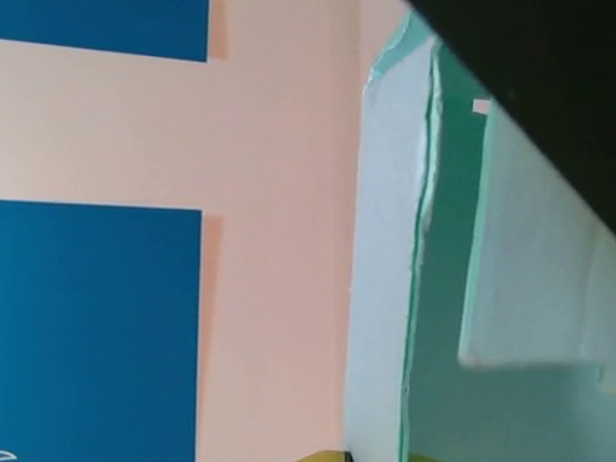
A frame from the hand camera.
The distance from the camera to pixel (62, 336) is 0.449m.
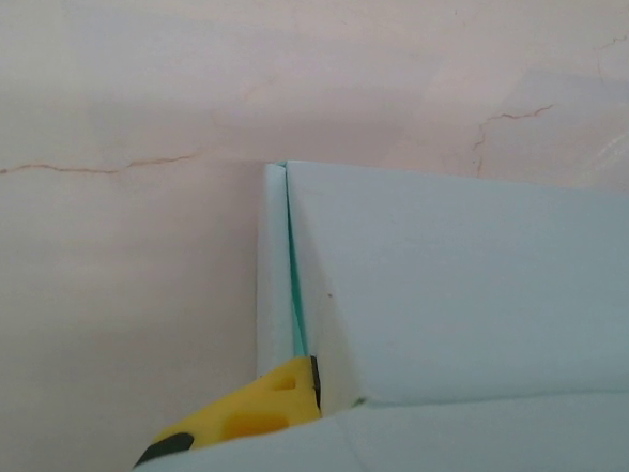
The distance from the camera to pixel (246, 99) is 0.205m.
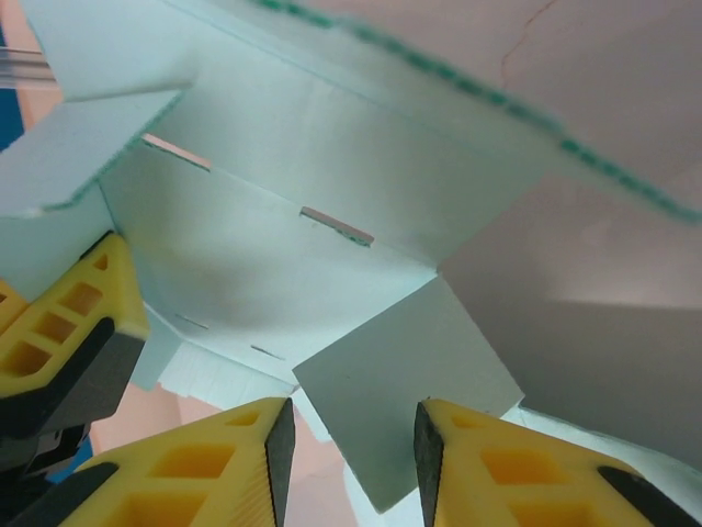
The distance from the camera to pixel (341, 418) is 0.102m.
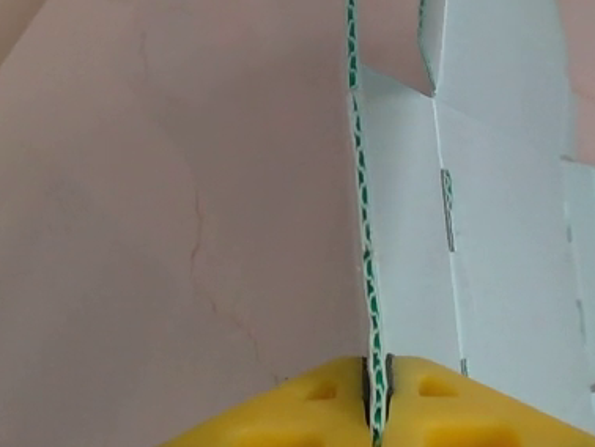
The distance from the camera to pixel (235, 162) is 0.414m.
